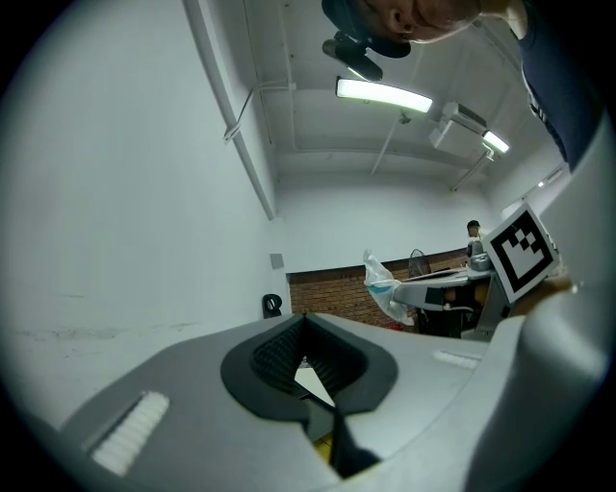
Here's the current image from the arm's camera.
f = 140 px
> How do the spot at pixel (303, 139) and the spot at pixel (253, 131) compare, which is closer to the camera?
The spot at pixel (253, 131).
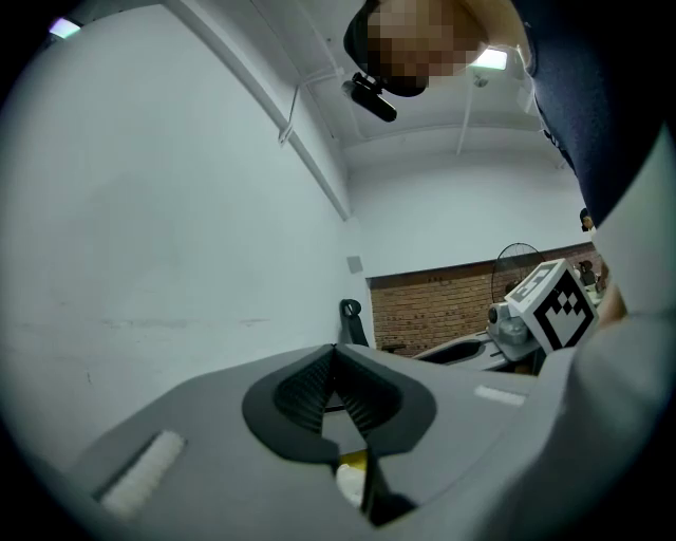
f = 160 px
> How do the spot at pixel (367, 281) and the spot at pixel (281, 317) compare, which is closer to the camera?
The spot at pixel (281, 317).
